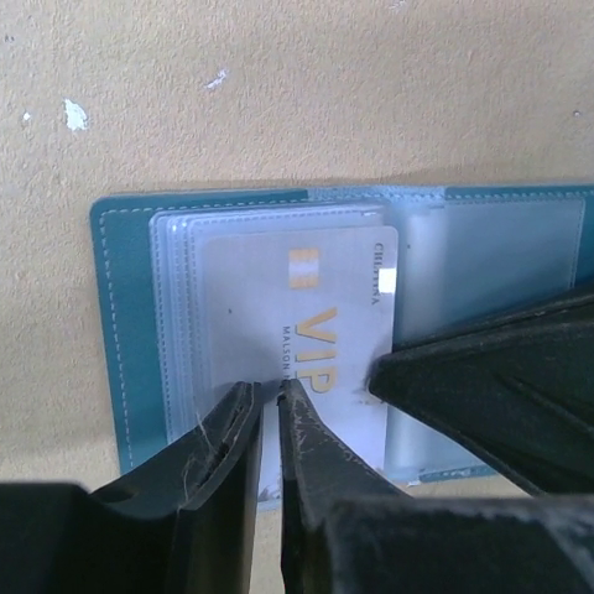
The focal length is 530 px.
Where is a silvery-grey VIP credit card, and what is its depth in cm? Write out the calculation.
Pixel: (297, 285)
Edge pixels: (209, 347), (390, 347)
Size in the image = 390 − 209 = 181 px
Real size ≈ 5.5 cm
Distance from the camera = focal length × real size / size in the image = 530 × 5.5 / 181 = 16.1 cm
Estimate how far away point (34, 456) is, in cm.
15.3
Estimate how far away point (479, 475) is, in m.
0.192
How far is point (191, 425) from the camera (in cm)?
15.9
